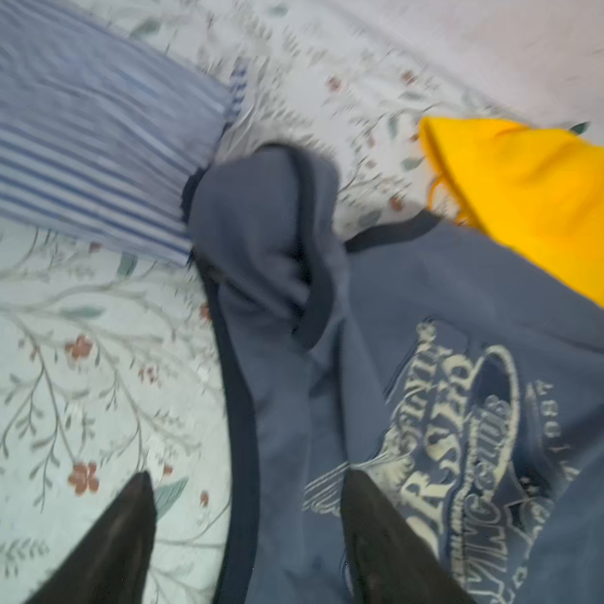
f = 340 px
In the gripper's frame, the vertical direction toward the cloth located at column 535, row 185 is up.
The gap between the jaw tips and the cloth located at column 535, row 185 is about 38.8 centimeters.
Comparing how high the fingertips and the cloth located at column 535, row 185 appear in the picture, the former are lower.
